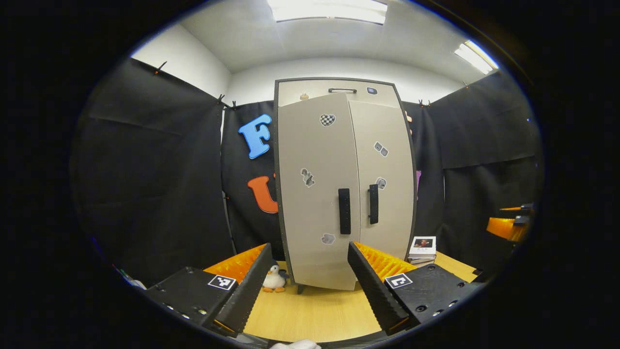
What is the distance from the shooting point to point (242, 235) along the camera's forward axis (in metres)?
1.01

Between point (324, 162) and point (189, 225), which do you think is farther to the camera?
point (189, 225)

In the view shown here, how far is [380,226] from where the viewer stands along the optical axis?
41.8 centimetres

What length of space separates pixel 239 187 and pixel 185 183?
40.6 centimetres

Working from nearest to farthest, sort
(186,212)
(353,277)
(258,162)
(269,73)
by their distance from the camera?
(353,277) → (186,212) → (258,162) → (269,73)

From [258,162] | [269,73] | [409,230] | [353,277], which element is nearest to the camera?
[353,277]

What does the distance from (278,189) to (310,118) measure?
0.877 ft

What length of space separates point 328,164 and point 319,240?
0.821ft

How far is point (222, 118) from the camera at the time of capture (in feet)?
3.23

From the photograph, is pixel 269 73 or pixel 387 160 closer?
pixel 387 160

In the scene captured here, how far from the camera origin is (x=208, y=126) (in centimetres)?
81.1

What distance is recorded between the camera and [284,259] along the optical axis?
3.319 feet

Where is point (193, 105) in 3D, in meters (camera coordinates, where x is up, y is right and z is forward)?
(0.485, -0.701, 0.632)

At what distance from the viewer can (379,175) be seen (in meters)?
0.40

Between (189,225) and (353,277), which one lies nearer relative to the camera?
(353,277)

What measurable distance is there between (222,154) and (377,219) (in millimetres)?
1071

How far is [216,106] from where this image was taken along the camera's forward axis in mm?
852

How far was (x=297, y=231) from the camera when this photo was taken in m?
0.46

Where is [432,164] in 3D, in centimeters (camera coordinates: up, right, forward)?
(12.1, 102.3, 99.1)

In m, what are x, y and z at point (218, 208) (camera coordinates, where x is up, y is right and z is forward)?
(-0.240, -0.617, 0.896)

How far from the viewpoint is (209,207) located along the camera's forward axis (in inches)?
32.09

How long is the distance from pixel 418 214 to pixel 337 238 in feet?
3.25

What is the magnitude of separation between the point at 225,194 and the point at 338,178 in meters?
0.92
